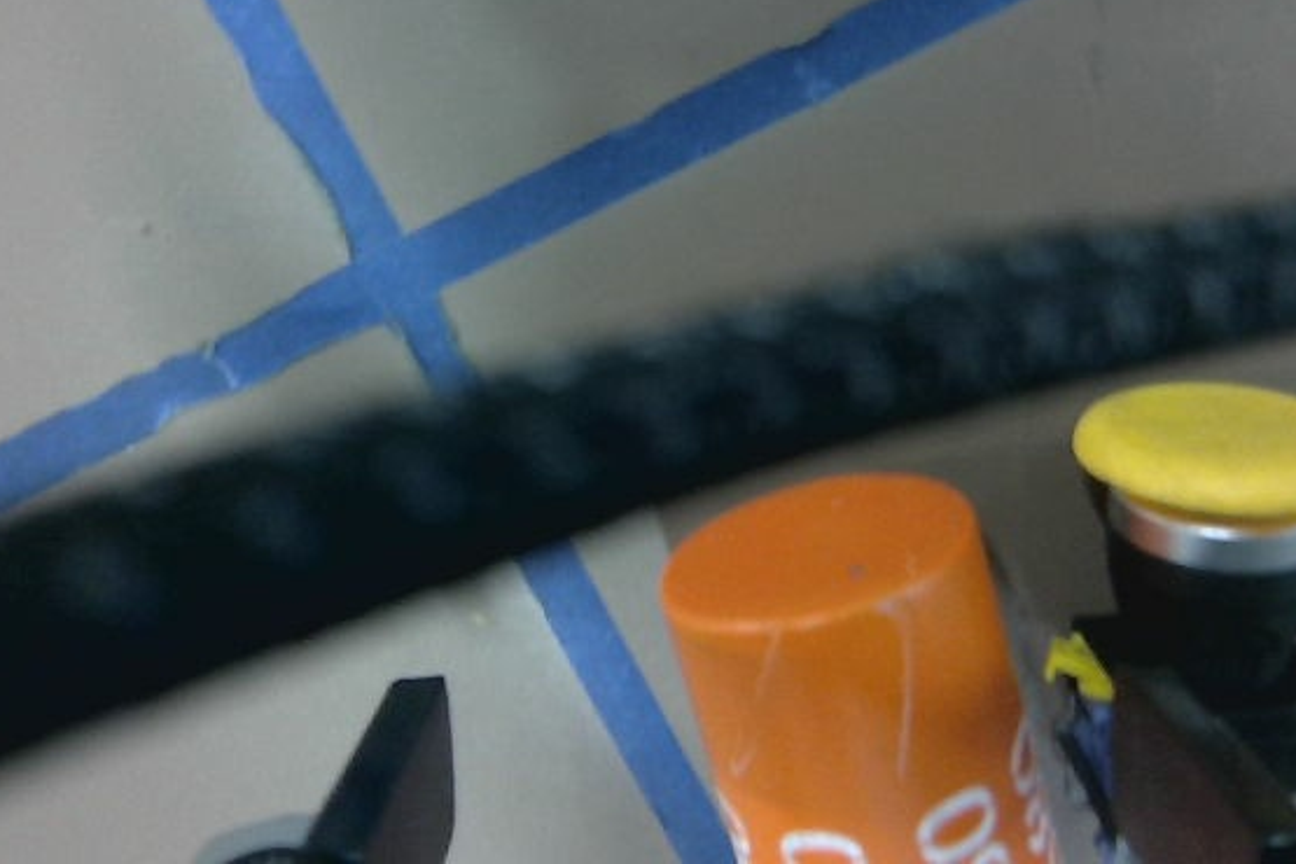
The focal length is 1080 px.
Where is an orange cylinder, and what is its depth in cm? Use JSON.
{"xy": [834, 619], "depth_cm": 13.5}
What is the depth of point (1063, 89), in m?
0.164
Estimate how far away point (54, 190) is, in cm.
16.8
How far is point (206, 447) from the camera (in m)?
0.176
